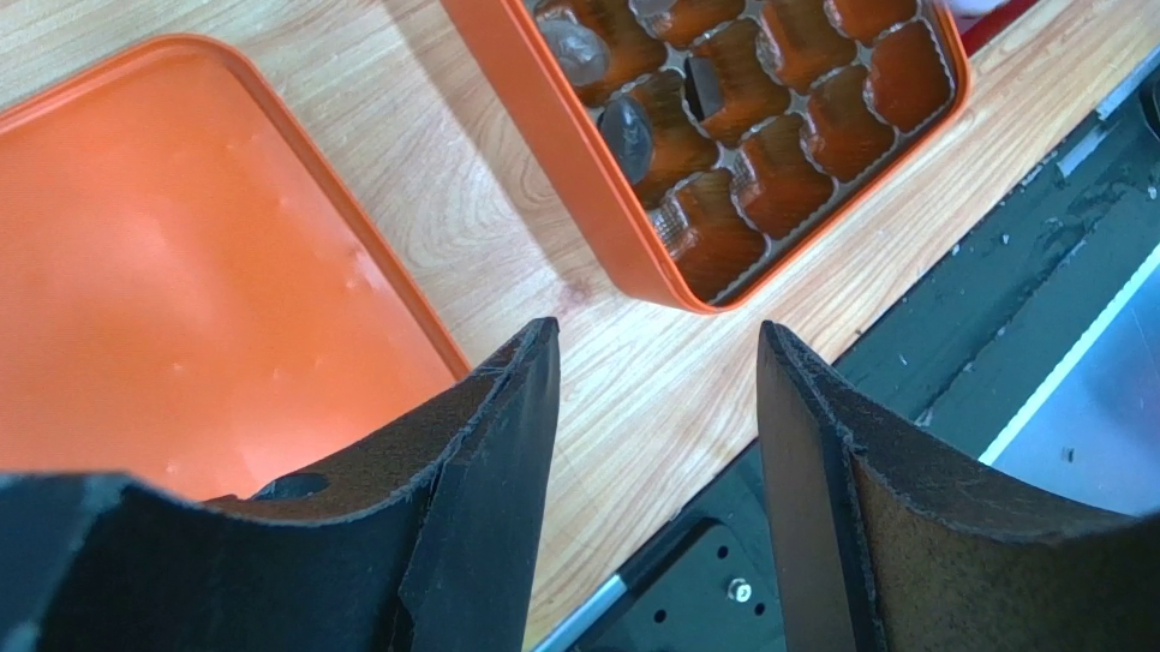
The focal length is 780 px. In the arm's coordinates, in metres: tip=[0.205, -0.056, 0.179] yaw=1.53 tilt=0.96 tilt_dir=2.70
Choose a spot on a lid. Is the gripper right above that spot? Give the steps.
Lid: pixel (162, 322)
Going straight down, the gripper lands at: (442, 285)
Error right in the image ≈ -0.093 m
Error up in the image ≈ -0.010 m
Image right, in the arm's axes = (cos(yaw), sin(yaw)) = (cos(1.53), sin(1.53)) = (0.041, 0.999)
Image up, in the arm's axes = (-sin(yaw), cos(yaw)) = (-0.999, 0.041)
Move = error right * image right + error up * image up = -0.093 * (0.041, 0.999) + (-0.010) * (-0.999, 0.041) = (0.006, -0.093) m
Goal = tip + move = (0.205, -0.056) + (0.006, -0.093) = (0.211, -0.149) m
Length of the move = sqrt(0.006^2 + (-0.093)^2) = 0.093 m
Lined up (within 0.02 m)? 0.093 >= 0.02, so no
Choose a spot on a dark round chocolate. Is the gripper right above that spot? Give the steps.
Dark round chocolate: pixel (627, 121)
Going straight down, the gripper lands at: (442, 285)
Error right in the image ≈ 0.063 m
Error up in the image ≈ 0.064 m
Image right, in the arm's axes = (cos(yaw), sin(yaw)) = (cos(1.53), sin(1.53)) = (0.041, 0.999)
Image up, in the arm's axes = (-sin(yaw), cos(yaw)) = (-0.999, 0.041)
Move = error right * image right + error up * image up = 0.063 * (0.041, 0.999) + 0.064 * (-0.999, 0.041) = (-0.061, 0.066) m
Goal = tip + move = (0.205, -0.056) + (-0.061, 0.066) = (0.144, 0.010) m
Length of the move = sqrt((-0.061)^2 + 0.066^2) = 0.090 m
Lined up (within 0.02 m)? 0.090 >= 0.02, so no
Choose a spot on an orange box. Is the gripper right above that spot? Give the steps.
Orange box: pixel (835, 55)
Going straight down, the gripper lands at: (442, 285)
Error right in the image ≈ 0.163 m
Error up in the image ≈ 0.100 m
Image right, in the arm's axes = (cos(yaw), sin(yaw)) = (cos(1.53), sin(1.53)) = (0.041, 0.999)
Image up, in the arm's axes = (-sin(yaw), cos(yaw)) = (-0.999, 0.041)
Move = error right * image right + error up * image up = 0.163 * (0.041, 0.999) + 0.100 * (-0.999, 0.041) = (-0.093, 0.167) m
Goal = tip + move = (0.205, -0.056) + (-0.093, 0.167) = (0.112, 0.111) m
Length of the move = sqrt((-0.093)^2 + 0.167^2) = 0.191 m
Lined up (within 0.02 m)? 0.191 >= 0.02, so no
